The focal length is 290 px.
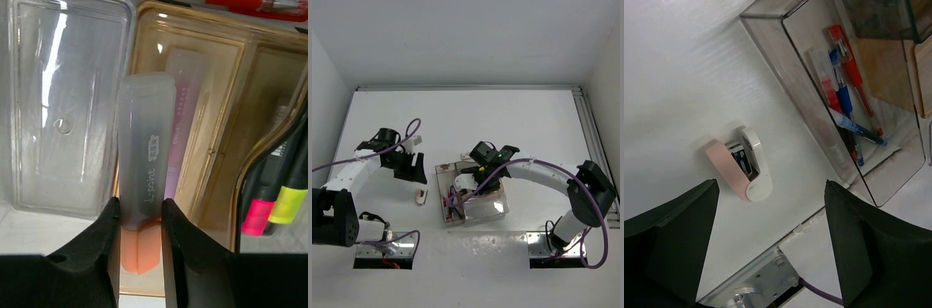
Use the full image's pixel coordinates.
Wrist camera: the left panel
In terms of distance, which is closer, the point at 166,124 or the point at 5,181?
the point at 166,124

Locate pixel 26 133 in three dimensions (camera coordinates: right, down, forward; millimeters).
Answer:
(-86, -14, 192)

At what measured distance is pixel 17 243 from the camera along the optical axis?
0.233 meters

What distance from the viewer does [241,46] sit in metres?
0.176

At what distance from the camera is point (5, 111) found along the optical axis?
0.603ft

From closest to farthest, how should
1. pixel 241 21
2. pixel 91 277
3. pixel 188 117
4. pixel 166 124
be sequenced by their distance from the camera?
1. pixel 91 277
2. pixel 166 124
3. pixel 241 21
4. pixel 188 117

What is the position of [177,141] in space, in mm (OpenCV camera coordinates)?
(16, -8, 194)

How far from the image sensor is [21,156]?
0.651 feet

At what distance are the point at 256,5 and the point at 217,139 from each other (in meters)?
0.084

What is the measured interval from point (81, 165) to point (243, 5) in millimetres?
143

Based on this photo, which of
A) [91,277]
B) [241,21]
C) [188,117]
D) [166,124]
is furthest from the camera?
[188,117]

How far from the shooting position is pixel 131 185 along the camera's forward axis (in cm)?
12.1

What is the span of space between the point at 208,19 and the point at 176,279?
142mm

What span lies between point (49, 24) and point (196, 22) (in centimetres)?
8.4

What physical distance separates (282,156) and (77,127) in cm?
13.8

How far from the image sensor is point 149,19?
0.165 m

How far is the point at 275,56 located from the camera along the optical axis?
7.08 inches

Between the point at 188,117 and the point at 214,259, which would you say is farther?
the point at 188,117

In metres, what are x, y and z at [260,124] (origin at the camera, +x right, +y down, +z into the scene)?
(0.073, -0.020, 0.199)

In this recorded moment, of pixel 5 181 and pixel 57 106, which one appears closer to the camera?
pixel 57 106

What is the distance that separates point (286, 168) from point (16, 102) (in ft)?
0.604

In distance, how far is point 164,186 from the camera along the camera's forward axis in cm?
12.9

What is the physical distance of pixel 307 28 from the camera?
176mm
